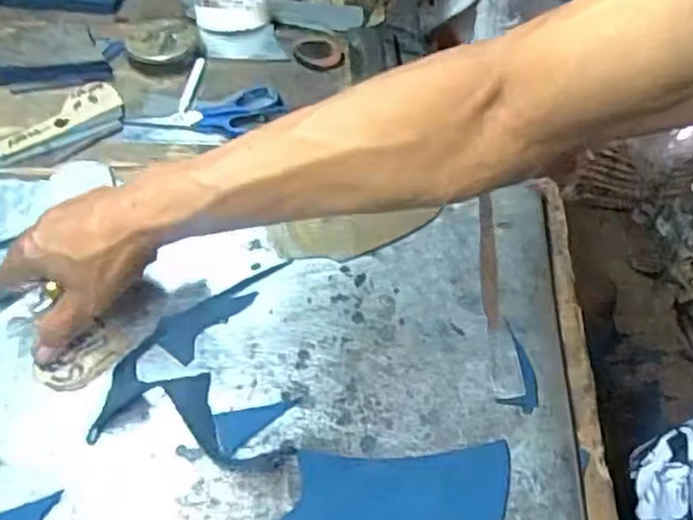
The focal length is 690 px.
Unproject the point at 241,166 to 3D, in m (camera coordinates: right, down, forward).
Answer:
(-0.060, -0.055, 0.409)

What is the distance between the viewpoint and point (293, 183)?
1.313 ft

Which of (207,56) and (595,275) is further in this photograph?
(595,275)

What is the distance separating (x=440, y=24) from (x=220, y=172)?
795mm

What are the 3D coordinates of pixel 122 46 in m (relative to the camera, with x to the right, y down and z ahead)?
(-0.235, -0.226, 0.744)

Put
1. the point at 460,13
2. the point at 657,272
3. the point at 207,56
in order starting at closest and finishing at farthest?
the point at 207,56, the point at 460,13, the point at 657,272

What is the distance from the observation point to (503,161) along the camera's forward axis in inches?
14.21

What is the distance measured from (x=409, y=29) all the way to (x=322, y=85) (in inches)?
6.35

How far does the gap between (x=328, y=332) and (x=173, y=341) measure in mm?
109

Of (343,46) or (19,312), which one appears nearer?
(19,312)

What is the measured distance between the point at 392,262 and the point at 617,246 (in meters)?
1.333

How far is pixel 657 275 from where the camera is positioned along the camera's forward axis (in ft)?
5.469

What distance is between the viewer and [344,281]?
53.6 centimetres

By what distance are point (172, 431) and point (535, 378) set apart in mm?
244

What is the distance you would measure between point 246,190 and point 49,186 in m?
0.272

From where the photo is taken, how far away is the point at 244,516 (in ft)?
1.414

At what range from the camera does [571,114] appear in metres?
0.309

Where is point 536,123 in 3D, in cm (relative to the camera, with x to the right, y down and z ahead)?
(9.2, -6.6, 32.6)

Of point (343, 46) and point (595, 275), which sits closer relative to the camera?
point (343, 46)

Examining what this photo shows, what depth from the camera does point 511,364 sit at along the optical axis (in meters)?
0.479

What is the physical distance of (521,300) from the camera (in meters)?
0.511

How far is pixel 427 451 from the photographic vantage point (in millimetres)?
450

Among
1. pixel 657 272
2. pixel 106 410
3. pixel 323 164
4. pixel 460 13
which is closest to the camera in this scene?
pixel 323 164
